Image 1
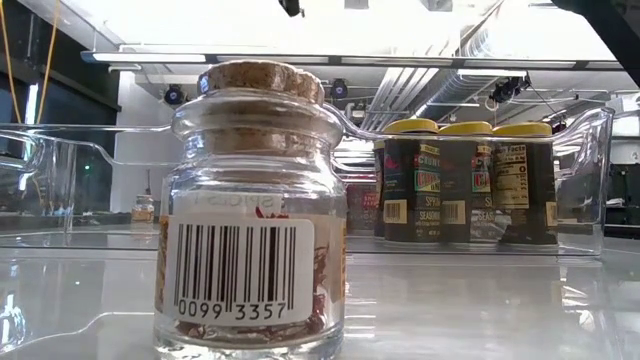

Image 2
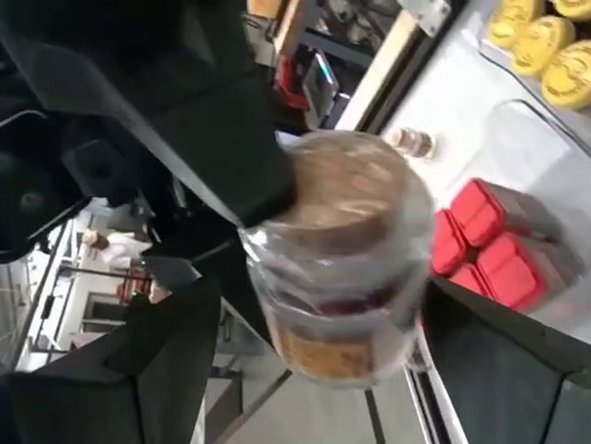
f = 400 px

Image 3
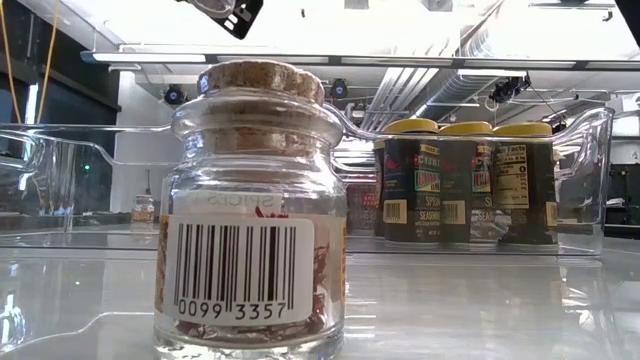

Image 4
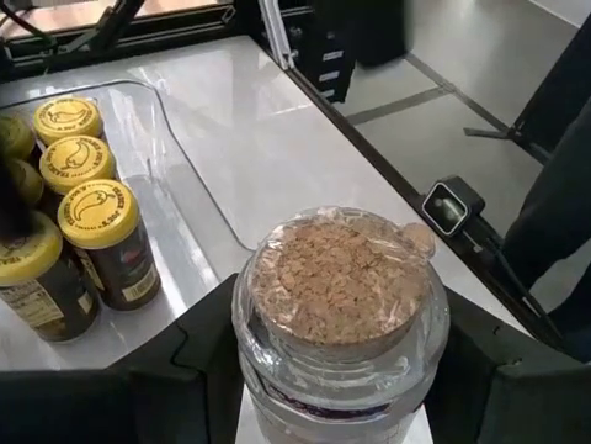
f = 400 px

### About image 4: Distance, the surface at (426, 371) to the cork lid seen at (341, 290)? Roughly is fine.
About 21 millimeters.

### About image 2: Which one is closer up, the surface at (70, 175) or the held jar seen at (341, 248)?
The held jar seen at (341, 248).

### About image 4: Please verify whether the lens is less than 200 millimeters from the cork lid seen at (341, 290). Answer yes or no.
Yes.

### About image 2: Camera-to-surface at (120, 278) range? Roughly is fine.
About 4156 millimeters.

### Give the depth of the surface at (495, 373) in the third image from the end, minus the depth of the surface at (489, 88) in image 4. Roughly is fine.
-2237 millimeters.

